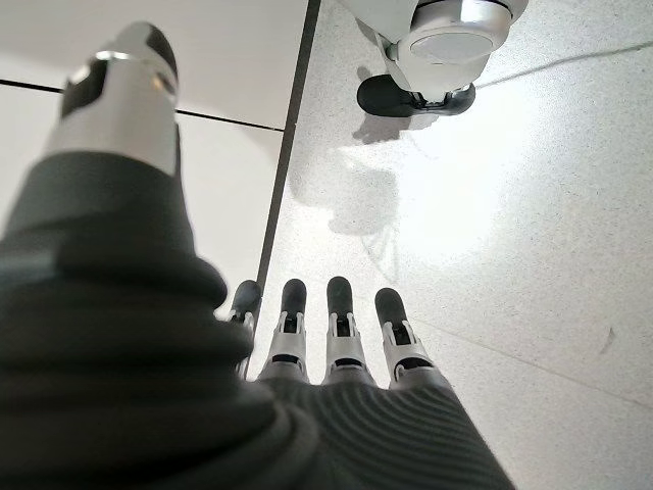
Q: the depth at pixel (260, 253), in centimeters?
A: ~65.5 centimeters
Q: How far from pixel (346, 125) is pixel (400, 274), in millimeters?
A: ~314 millimeters
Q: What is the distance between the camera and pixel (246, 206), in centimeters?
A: ~53.9 centimeters
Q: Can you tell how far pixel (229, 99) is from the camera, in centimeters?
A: ~41.4 centimeters
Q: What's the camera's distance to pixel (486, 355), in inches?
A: ~24.8 inches
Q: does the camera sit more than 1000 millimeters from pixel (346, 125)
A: No
